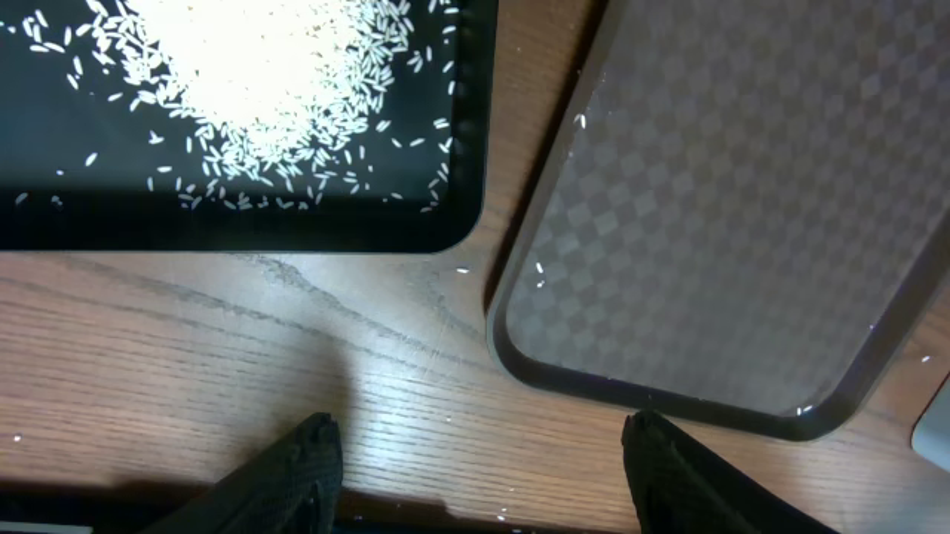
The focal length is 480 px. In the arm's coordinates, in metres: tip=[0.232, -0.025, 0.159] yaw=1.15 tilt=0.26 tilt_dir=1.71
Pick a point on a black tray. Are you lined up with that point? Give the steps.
Black tray: pixel (61, 125)
Spot straight below the gripper: (412, 247)
Gap right in the picture ~ -0.146 m
Gap up in the picture ~ 0.054 m
Picture right, in the arm's axes = (cos(yaw), sin(yaw)) = (cos(1.15), sin(1.15)) = (0.408, 0.913)
Picture up, in the arm's axes = (-sin(yaw), cos(yaw)) = (-0.913, 0.408)
Move = gap right * picture right + gap up * picture up = -0.146 * (0.408, 0.913) + 0.054 * (-0.913, 0.408) = (-0.109, -0.111) m
Goal = tip + move = (0.232, -0.025) + (-0.109, -0.111) = (0.123, -0.136) m
Distance to move = sqrt((-0.109)**2 + (-0.111)**2) = 0.156 m
Lined up (within 0.02 m)? 0.156 >= 0.02, so no
